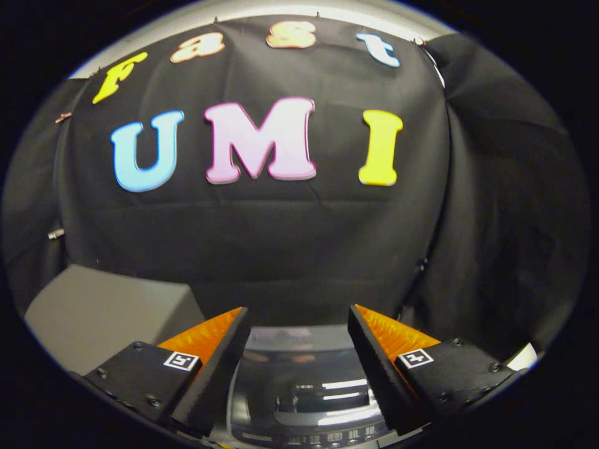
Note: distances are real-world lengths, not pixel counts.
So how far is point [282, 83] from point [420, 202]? about 0.570 m
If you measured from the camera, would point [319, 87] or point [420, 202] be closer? point [319, 87]
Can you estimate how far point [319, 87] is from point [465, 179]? about 0.554 m
